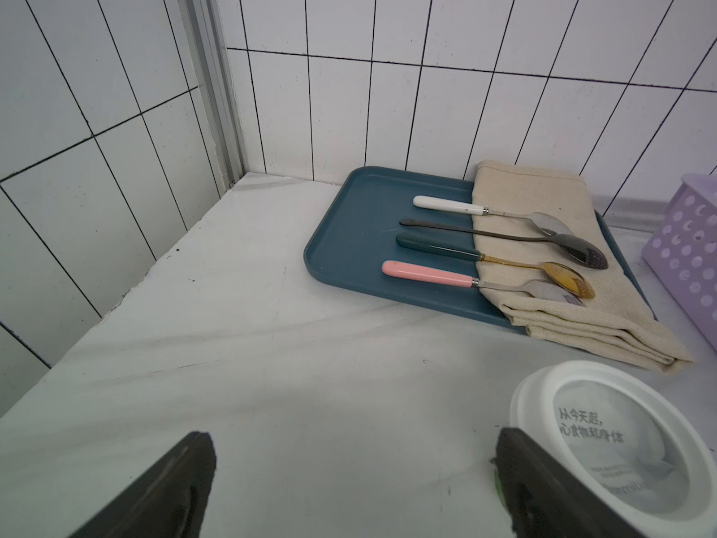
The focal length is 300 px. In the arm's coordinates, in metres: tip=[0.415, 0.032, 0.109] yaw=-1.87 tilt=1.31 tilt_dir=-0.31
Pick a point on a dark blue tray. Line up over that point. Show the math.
Dark blue tray: at (350, 245)
Spot straight below the gripper: (335, 516)
Offset right in the picture ~ 0.012 m
Offset up in the picture ~ 0.213 m
Picture right, in the arm's axes = (cos(yaw), sin(yaw)) = (cos(-1.87), sin(-1.87)) = (-0.295, -0.956)
Picture up, in the arm's axes = (-sin(yaw), cos(yaw)) = (0.956, -0.295)
Move = offset right * picture right + offset up * picture up = 0.012 * (-0.295, -0.956) + 0.213 * (0.956, -0.295) = (0.200, -0.074) m
Goal = tip + move = (0.415, 0.032) + (0.200, -0.074) = (0.615, -0.042) m
Distance to move = sqrt(0.200**2 + (-0.074)**2) = 0.213 m
Lined up to begin with (within 0.02 m)? 0.213 >= 0.02, so no
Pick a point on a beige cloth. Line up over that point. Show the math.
Beige cloth: at (613, 327)
Spot straight below the gripper: (335, 516)
Offset right in the picture ~ 0.190 m
Offset up in the picture ~ 0.093 m
Picture right, in the arm's axes = (cos(yaw), sin(yaw)) = (cos(-1.87), sin(-1.87)) = (-0.295, -0.956)
Picture up, in the arm's axes = (-sin(yaw), cos(yaw)) = (0.956, -0.295)
Move = offset right * picture right + offset up * picture up = 0.190 * (-0.295, -0.956) + 0.093 * (0.956, -0.295) = (0.033, -0.209) m
Goal = tip + move = (0.415, 0.032) + (0.033, -0.209) = (0.448, -0.177) m
Distance to move = sqrt(0.033**2 + (-0.209)**2) = 0.212 m
Lined up to begin with (within 0.02 m)? 0.212 >= 0.02, so no
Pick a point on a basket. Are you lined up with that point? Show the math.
Basket: at (688, 238)
Spot straight below the gripper: (335, 516)
Offset right in the picture ~ 0.330 m
Offset up in the picture ~ 0.195 m
Picture right, in the arm's axes = (cos(yaw), sin(yaw)) = (cos(-1.87), sin(-1.87)) = (-0.295, -0.956)
Picture up, in the arm's axes = (-sin(yaw), cos(yaw)) = (0.956, -0.295)
Move = offset right * picture right + offset up * picture up = 0.330 * (-0.295, -0.956) + 0.195 * (0.956, -0.295) = (0.089, -0.373) m
Goal = tip + move = (0.415, 0.032) + (0.089, -0.373) = (0.504, -0.341) m
Distance to move = sqrt(0.089**2 + (-0.373)**2) = 0.383 m
Lined up (within 0.02 m)? 0.383 >= 0.02, so no
